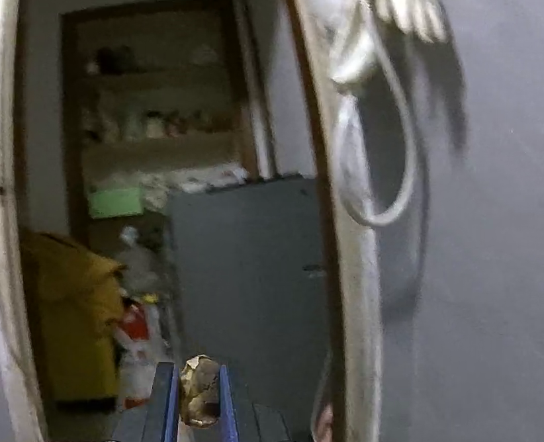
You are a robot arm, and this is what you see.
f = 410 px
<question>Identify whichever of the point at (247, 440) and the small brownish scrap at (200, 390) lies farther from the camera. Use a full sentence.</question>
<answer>In terms of distance to the camera, between the point at (247, 440) and the small brownish scrap at (200, 390) the larger belongs to the small brownish scrap at (200, 390).</answer>
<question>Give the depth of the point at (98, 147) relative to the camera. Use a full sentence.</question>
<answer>From the viewpoint of this photo, the point at (98, 147) is 6.2 feet away.</answer>
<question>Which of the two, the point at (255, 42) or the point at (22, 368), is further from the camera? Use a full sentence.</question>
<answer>For the point at (255, 42) versus the point at (22, 368), the deeper object is the point at (255, 42).</answer>
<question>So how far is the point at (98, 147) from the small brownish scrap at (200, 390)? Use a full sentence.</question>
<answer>The estimated distance from the small brownish scrap at (200, 390) to the point at (98, 147) is 6.6 feet.</answer>
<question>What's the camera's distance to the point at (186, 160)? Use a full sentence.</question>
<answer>Measured from the camera, the point at (186, 160) is 6.6 feet away.</answer>
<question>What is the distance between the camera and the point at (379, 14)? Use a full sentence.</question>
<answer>The camera depth at the point at (379, 14) is 2.1 feet.</answer>
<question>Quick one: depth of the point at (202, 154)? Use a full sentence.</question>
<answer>The point at (202, 154) is at a depth of 6.7 feet.</answer>
